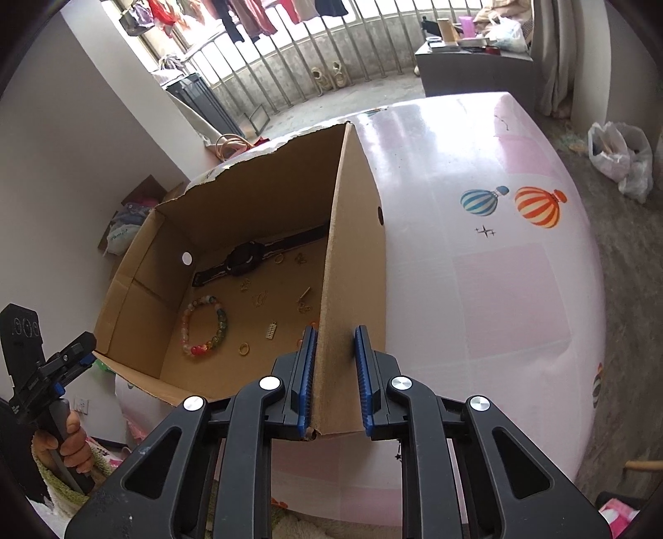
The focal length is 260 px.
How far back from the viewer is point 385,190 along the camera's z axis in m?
0.300

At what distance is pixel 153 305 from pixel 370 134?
17.09 inches

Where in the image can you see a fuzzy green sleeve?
[50, 483]

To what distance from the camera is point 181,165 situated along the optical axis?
981mm

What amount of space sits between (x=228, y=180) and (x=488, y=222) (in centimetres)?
29.4

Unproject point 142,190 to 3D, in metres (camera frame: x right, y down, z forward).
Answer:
(-1.069, -0.436, 1.023)

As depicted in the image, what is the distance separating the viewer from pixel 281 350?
24.0 centimetres

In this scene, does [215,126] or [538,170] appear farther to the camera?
[215,126]

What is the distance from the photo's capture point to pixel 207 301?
0.318 metres

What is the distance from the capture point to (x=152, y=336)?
0.285 metres

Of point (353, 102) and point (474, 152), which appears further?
point (353, 102)

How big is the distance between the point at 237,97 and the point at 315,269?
2315 millimetres

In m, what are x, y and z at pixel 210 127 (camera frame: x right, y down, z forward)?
(-0.760, -0.846, 1.184)

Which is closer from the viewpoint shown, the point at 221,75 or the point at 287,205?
the point at 287,205

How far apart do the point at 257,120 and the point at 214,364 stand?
6.803 feet

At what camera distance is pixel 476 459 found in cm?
5.0

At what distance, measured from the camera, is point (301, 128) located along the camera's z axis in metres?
1.561

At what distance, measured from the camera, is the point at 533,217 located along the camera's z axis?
0.209 meters
